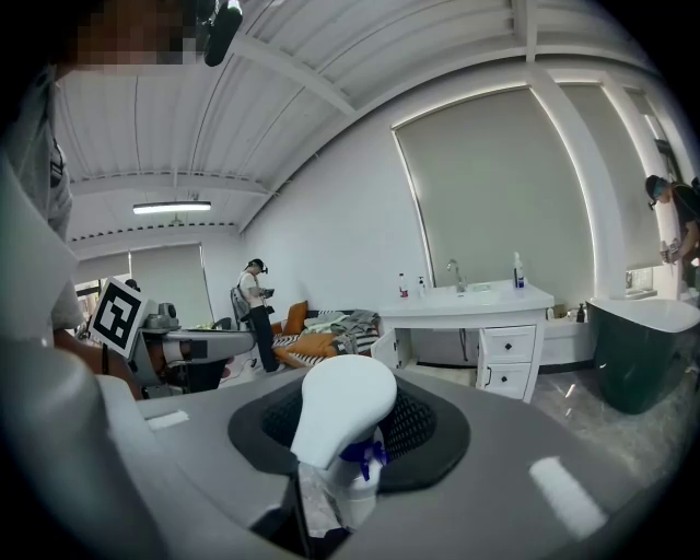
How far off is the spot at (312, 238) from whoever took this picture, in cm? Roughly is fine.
about 210 centimeters
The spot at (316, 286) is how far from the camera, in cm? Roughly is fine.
about 219 centimeters
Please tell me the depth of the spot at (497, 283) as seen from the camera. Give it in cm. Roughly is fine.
about 95 centimeters
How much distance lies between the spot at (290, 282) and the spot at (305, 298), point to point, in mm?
about 422 millimeters
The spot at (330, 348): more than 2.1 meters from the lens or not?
no
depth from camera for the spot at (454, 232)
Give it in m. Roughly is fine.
about 1.25 meters
